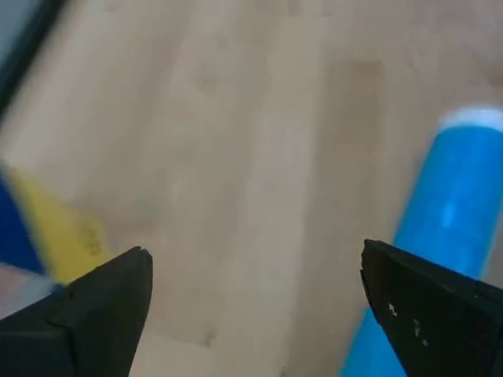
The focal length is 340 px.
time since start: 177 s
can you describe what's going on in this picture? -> it's a blurry close-up of a light wooden surface, with two black gripper fingers poking in at the bottom. there's a bright blue cylinder-shaped thing with a pale end on the right, and something yellow and blue on the left. a dark edge also shows in the top left corner.
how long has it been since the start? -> it's been 177 seconds since the start.
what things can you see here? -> a blue cylinder, a yellow and blue object, black gripper fingers, a wooden surface
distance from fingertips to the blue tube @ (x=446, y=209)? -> My estimate: 0.135 m.
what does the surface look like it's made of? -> it looks like it's made of light wood.
